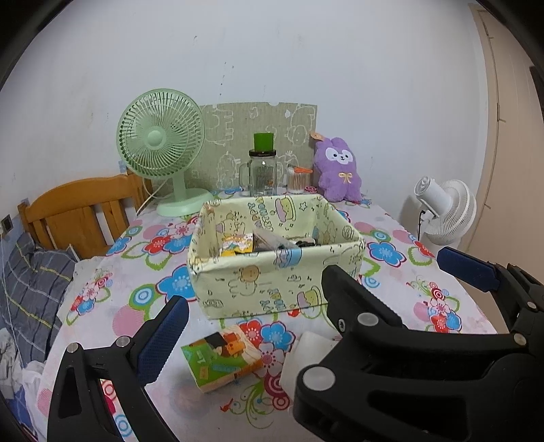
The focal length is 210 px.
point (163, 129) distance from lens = 34.7 cm
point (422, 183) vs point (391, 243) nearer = point (391, 243)
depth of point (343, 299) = 7.8 cm
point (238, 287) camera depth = 21.3 cm
